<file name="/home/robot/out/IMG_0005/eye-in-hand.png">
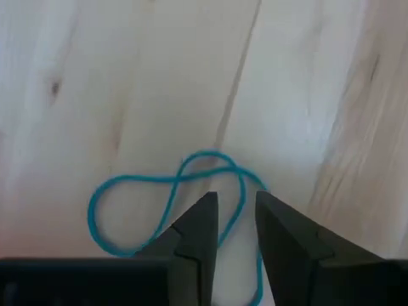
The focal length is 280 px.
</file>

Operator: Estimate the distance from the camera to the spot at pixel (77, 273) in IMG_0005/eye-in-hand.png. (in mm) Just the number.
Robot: 36
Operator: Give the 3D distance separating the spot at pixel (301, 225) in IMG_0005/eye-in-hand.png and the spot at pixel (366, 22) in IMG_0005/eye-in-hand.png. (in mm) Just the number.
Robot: 96
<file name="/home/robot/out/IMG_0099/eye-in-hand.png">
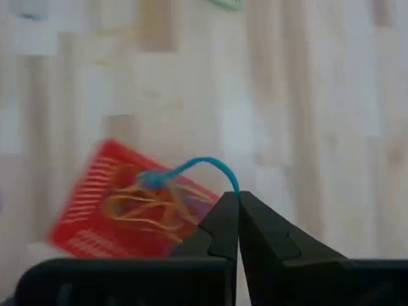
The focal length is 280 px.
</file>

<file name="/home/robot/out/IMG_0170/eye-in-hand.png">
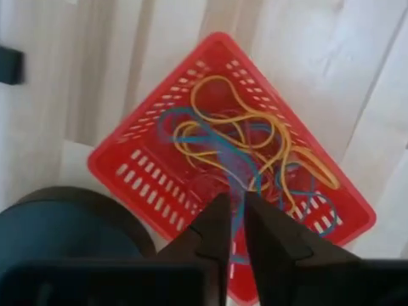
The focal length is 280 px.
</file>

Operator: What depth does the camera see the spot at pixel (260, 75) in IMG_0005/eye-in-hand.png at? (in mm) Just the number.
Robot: 119
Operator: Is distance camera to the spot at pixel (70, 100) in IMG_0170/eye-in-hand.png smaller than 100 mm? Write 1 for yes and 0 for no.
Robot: 0
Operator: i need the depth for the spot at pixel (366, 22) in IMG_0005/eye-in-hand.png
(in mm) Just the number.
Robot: 116
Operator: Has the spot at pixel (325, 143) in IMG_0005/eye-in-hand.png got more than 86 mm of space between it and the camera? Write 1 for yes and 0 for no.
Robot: 1
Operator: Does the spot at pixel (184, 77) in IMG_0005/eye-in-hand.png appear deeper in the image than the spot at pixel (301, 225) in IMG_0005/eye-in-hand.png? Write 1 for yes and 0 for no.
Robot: 1
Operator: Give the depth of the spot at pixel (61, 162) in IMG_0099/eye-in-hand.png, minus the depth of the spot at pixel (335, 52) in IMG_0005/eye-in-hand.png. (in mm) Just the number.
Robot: 199
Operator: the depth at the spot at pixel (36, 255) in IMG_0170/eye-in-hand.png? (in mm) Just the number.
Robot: 231
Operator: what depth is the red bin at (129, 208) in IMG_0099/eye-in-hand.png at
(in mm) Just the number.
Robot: 311
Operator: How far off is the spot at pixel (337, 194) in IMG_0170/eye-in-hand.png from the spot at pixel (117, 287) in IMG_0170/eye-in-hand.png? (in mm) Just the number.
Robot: 179
